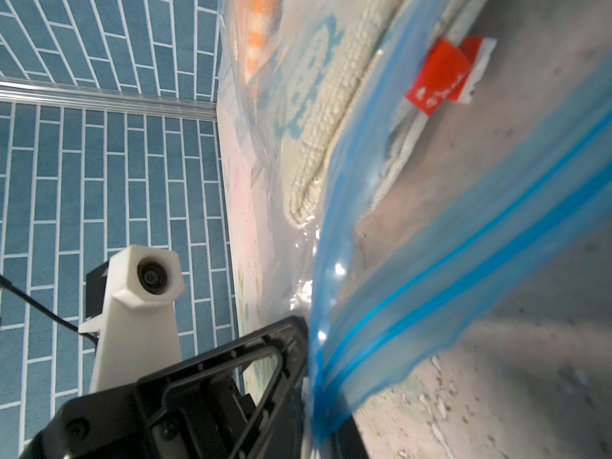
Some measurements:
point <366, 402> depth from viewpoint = 15.1 cm
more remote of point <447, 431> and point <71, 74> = point <71, 74>
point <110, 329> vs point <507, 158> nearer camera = point <507, 158>
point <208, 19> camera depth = 55.7 cm
